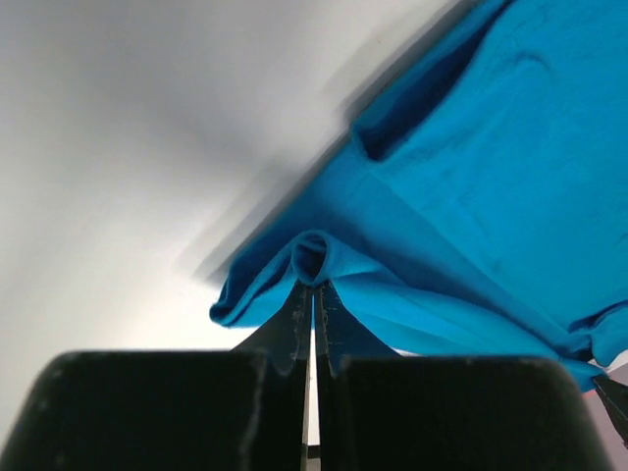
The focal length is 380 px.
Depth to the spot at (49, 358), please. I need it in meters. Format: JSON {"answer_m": 0.184}
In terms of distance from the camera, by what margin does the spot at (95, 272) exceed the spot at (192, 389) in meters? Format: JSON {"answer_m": 0.122}
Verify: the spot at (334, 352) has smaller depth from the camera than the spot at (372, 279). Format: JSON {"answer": true}
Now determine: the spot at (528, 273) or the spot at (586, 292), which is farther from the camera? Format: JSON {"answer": "spot at (586, 292)"}
